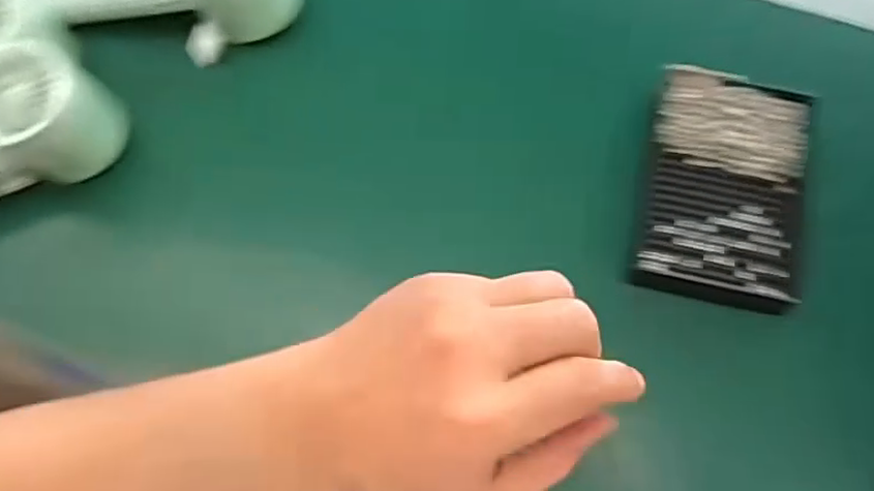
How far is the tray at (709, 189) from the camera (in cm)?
38.2
